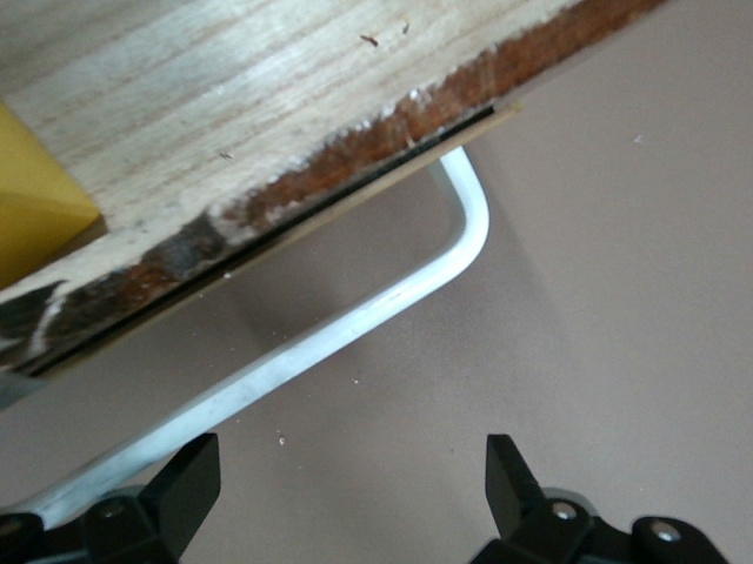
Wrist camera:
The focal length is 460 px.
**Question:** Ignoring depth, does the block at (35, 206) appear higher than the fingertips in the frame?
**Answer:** Yes.

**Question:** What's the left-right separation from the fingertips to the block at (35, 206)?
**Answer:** Estimate: 7.7 cm to the left.

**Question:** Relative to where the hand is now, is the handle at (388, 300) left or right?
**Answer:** It's right for the handle at (388, 300).

